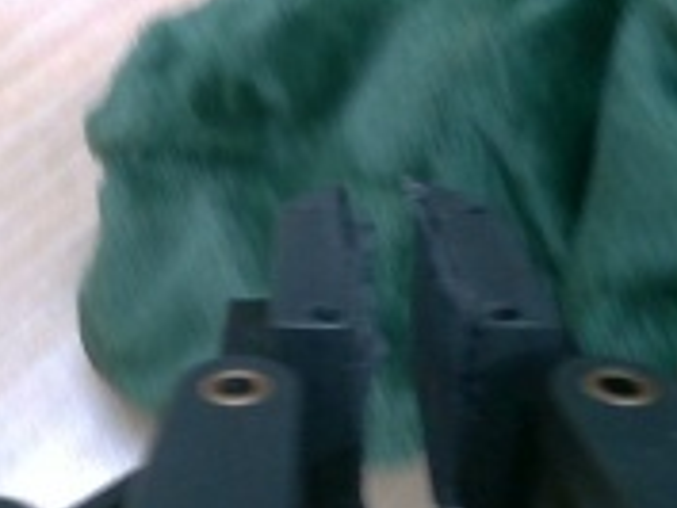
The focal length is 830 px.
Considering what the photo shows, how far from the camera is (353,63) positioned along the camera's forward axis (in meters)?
0.166

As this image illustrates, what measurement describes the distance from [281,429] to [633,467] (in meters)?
0.027

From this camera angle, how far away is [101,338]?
6.63 inches

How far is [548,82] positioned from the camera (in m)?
0.151

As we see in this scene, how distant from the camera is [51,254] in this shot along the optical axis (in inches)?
7.57

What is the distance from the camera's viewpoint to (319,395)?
0.259ft

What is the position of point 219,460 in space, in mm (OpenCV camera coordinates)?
(-9, 16, 63)

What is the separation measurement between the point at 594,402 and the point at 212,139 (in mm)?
111

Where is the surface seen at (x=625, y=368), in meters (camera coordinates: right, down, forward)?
(0.025, 0.010, 0.075)

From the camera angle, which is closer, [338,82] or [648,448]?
[648,448]

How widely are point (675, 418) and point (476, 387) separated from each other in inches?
0.70

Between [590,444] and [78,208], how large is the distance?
159mm

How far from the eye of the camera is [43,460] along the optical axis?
17.2cm

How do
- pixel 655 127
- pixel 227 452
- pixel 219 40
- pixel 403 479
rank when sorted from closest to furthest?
pixel 227 452 → pixel 655 127 → pixel 219 40 → pixel 403 479

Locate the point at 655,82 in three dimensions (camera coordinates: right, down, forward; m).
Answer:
(0.051, -0.028, 0.135)

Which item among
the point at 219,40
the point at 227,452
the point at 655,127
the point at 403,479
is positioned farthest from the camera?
the point at 403,479

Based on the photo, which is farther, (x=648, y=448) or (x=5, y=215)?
(x=5, y=215)

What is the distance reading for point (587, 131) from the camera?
156 millimetres

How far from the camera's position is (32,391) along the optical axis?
0.178 metres

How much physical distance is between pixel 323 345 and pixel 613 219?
0.238 ft

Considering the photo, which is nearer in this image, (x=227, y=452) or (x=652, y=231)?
(x=227, y=452)

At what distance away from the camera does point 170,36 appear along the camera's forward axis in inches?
6.62

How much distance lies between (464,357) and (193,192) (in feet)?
0.321
